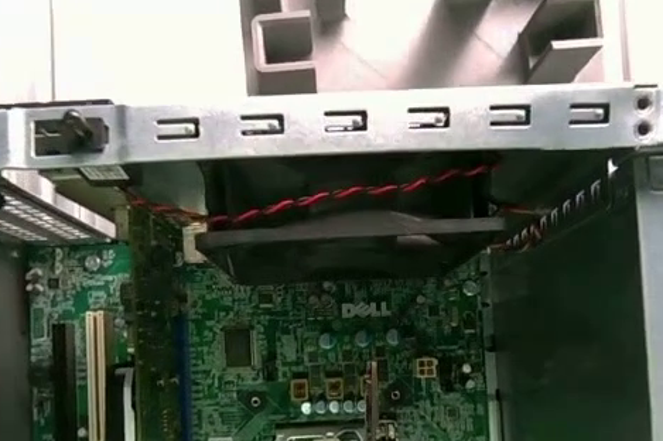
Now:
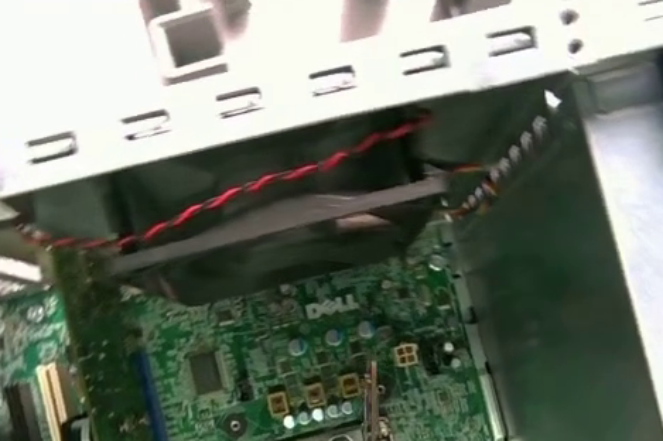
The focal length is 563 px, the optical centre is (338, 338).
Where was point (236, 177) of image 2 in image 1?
[327, 183]
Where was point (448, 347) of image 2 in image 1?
[466, 368]
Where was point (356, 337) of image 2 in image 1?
[383, 342]
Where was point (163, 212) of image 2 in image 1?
[255, 200]
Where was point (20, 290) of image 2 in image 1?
[85, 238]
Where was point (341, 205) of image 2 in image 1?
[410, 225]
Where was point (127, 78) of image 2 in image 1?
[218, 62]
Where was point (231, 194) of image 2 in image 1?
[320, 197]
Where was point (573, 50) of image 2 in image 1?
[641, 132]
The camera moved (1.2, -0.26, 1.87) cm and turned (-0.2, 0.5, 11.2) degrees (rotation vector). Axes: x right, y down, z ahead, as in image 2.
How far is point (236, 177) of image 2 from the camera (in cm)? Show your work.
Match in image 1: (327, 183)
Lens distortion: small
Corrected for the turn = (327, 183) rotated by (0.2, -0.5, -11.2) degrees = (292, 186)
Parallax in x = 292 - 236 = 56 px
Pixels from centre = 292 - 338 = -46 px
Depth = (focal length · move right - pixels from centre · move ahead) / parallax = (563 · 1.2 - (-46) · 1.87) / 56 = (675.6 - (-86.02)) / 56 = 761.62 / 56 = 13.6 cm
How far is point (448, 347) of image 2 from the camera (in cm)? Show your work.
Match in image 1: (466, 368)
Lens distortion: small
Corrected for the turn = (466, 368) rotated by (0.2, -0.5, -11.2) degrees = (464, 341)
Parallax in x = 464 - 448 = 16 px
Pixels from centre = 464 - 338 = 126 px
Depth = (focal length · move right - pixels from centre · move ahead) / parallax = (563 · 1.2 - 126 · 1.87) / 16 = (675.6 - 235.62) / 16 = 439.98 / 16 = 27.5 cm
